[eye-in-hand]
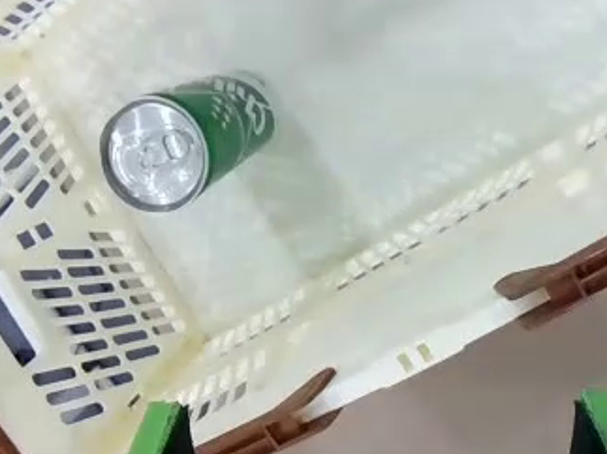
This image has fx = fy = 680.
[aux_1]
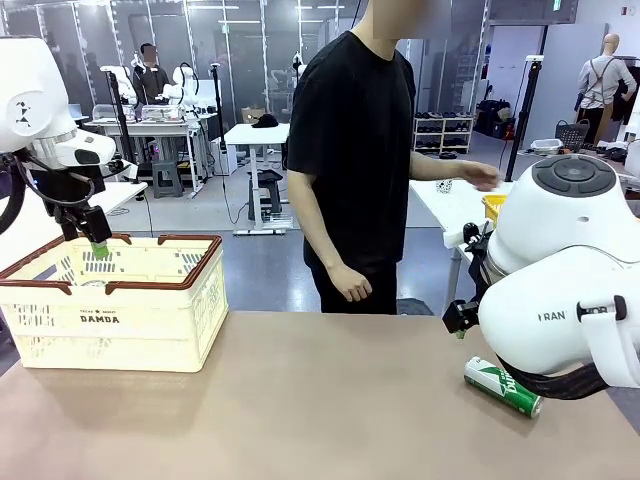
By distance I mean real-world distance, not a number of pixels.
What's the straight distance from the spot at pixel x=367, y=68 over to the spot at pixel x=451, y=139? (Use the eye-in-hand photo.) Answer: approximately 0.064 meters
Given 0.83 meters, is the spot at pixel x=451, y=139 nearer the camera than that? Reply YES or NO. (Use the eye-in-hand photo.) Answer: YES
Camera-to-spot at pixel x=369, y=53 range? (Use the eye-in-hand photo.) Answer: approximately 0.386 meters
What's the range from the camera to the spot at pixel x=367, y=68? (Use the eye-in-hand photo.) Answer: approximately 0.388 meters
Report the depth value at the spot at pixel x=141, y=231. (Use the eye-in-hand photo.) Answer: approximately 0.449 meters
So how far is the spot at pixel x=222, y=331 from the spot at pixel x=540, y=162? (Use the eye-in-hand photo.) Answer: approximately 0.232 meters
